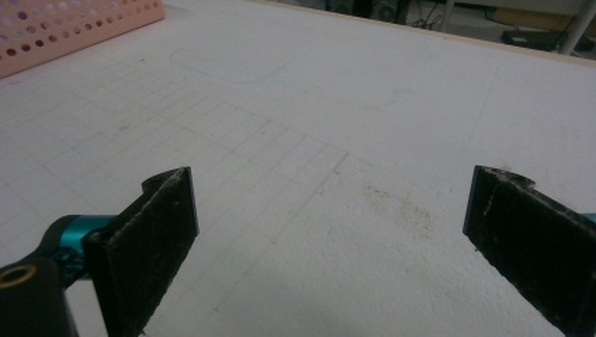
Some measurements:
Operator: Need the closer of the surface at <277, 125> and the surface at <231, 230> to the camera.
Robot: Pretty sure it's the surface at <231, 230>.
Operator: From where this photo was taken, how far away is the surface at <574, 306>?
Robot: Roughly 2.5 inches from the viewpoint.
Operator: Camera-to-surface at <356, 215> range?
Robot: 7.6 inches or so.
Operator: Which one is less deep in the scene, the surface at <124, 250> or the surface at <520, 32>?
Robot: The surface at <124, 250>.
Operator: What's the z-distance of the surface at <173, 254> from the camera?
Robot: It's about 3.1 inches away.
